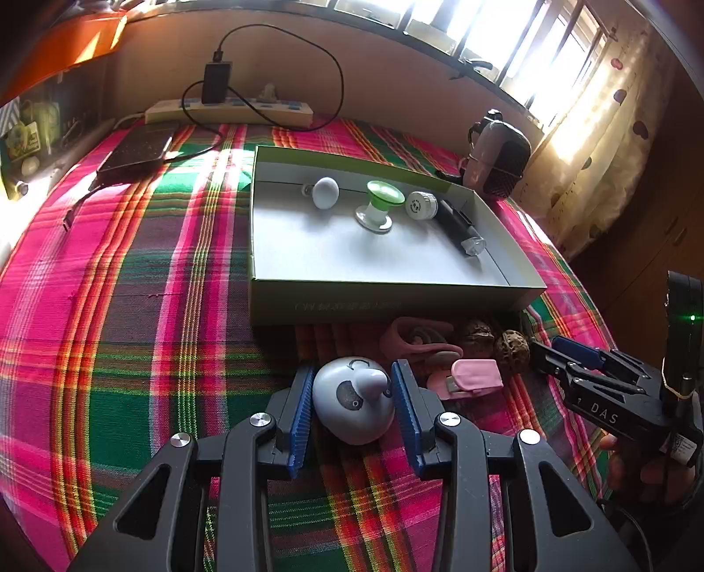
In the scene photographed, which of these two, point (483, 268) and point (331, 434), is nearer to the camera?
point (331, 434)

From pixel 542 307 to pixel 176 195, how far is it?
1.206ft

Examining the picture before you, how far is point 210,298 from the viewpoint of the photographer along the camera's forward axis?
135 millimetres

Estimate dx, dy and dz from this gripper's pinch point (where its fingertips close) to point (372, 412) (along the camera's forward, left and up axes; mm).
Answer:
(-28, -9, -11)

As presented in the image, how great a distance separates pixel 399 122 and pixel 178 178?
47.1 centimetres

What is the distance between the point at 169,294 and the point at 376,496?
149 mm

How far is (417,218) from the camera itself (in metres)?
0.24

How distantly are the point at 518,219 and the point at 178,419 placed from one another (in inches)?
20.79

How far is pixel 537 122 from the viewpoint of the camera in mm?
510

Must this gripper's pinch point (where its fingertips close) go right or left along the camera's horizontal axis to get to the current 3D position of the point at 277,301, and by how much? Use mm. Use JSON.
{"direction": "left", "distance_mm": 33}

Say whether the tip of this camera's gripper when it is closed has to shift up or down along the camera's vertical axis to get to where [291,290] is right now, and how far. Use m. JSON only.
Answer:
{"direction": "up", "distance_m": 0.039}

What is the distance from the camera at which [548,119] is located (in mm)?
513

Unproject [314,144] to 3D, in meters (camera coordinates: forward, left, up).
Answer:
(0.303, 0.048, 0.196)

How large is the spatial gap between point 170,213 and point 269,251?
0.289 feet

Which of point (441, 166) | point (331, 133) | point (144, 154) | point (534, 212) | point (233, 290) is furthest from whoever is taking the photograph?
point (534, 212)

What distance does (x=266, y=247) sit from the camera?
0.17 meters

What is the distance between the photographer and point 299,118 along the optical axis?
32.6 cm

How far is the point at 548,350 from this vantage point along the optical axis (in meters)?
0.17

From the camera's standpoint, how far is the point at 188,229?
0.525 feet

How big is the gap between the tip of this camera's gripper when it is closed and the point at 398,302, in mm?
44

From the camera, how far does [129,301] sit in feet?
0.38

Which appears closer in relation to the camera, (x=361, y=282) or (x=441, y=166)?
(x=361, y=282)

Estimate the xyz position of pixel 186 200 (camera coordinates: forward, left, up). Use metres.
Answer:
(0.175, 0.130, 0.078)

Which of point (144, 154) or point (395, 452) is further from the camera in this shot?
point (144, 154)

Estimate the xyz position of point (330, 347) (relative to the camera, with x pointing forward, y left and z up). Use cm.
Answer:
(14.1, 1.1, -2.6)

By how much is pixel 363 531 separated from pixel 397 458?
0.04 m

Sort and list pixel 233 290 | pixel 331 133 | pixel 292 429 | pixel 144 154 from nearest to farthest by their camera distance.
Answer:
pixel 292 429
pixel 233 290
pixel 144 154
pixel 331 133
